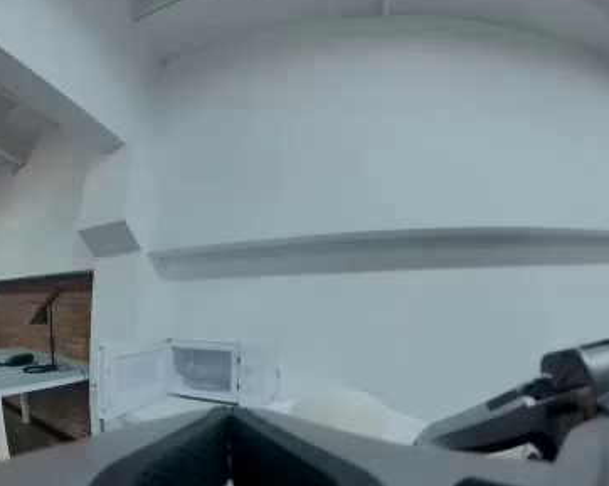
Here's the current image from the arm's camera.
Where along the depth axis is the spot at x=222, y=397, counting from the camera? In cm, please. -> 82.8
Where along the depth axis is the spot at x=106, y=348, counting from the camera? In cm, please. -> 56.3
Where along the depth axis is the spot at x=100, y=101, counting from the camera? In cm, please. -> 104.1
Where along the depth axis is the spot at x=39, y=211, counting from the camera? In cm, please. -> 145.4
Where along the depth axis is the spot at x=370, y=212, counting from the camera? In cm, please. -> 117.9
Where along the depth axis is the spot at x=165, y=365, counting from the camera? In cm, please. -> 85.4
